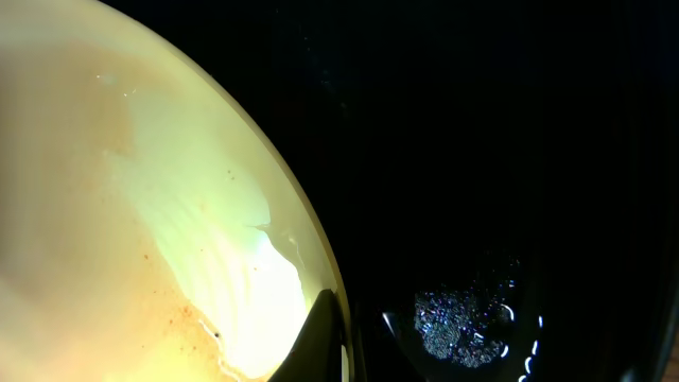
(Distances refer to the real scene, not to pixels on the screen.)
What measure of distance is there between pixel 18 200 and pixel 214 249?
0.245 feet

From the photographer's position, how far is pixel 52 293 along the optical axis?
0.124m

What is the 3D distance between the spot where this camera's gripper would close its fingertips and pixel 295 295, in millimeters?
15

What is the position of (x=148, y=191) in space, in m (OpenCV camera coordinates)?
(-0.059, 0.001, 0.107)

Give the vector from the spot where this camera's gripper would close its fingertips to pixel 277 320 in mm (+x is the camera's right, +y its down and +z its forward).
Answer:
(-18, 6, 12)

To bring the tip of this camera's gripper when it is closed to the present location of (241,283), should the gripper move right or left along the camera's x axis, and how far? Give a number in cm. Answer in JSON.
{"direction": "left", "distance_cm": 3.0}

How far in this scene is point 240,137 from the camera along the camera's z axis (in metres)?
0.097

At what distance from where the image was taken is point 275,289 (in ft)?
0.343

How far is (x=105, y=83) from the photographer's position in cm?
10.2

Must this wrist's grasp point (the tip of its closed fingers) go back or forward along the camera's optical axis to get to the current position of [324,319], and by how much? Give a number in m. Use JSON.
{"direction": "back", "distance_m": 0.019}

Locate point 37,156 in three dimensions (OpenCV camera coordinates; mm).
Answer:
(-99, -11, 113)

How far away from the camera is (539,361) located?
0.314ft

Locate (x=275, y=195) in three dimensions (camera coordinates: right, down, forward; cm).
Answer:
(-1.8, 0.2, 9.9)

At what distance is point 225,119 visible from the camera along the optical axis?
97 millimetres

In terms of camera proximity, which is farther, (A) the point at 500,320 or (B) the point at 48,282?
(B) the point at 48,282

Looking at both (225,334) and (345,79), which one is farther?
(225,334)

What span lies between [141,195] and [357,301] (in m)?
0.074

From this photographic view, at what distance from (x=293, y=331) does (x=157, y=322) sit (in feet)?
0.163

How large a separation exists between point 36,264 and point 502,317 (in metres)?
0.156

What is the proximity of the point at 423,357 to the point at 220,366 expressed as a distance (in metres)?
0.066

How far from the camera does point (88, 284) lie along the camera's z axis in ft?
0.397

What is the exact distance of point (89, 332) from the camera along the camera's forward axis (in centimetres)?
12.2

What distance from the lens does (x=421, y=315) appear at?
0.097m

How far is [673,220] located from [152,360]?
0.157 metres
